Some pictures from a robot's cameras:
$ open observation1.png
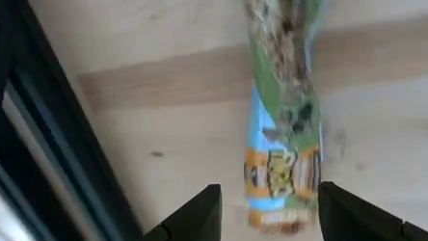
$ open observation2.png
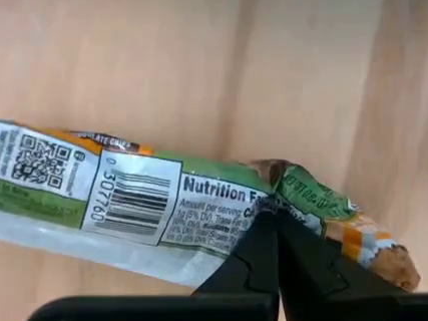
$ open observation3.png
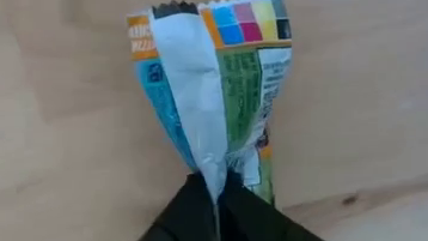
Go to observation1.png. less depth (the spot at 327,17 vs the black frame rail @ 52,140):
spot at 327,17
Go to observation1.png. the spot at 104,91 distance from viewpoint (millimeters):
202
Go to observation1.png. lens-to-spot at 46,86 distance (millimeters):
203
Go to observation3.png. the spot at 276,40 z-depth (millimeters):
99
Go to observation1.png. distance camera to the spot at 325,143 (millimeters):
161
